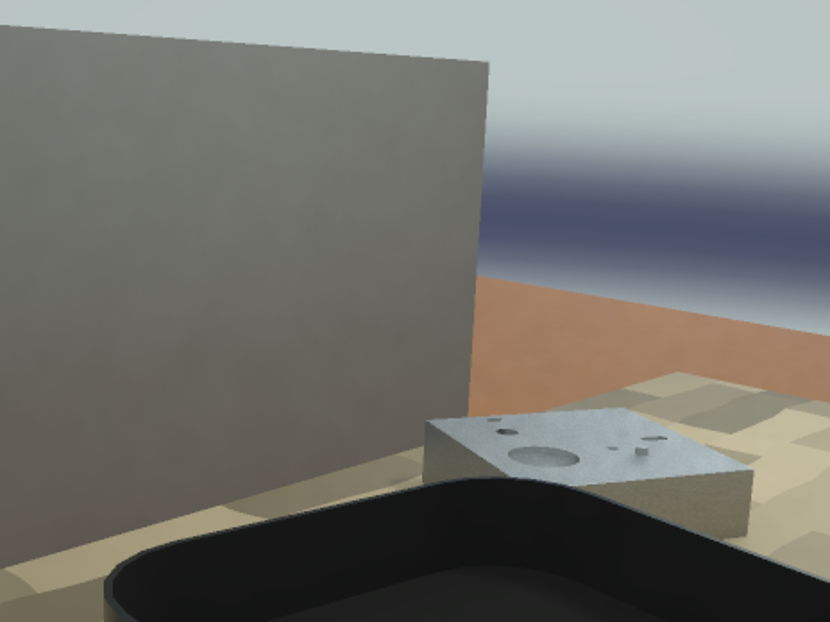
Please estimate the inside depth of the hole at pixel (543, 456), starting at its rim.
0.4 cm
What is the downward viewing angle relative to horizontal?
10°
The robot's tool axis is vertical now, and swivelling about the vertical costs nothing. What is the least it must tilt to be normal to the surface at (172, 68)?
90°
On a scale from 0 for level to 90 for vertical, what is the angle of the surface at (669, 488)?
90°
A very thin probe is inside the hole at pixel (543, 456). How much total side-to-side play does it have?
5.4 cm
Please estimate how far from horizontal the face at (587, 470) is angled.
2°
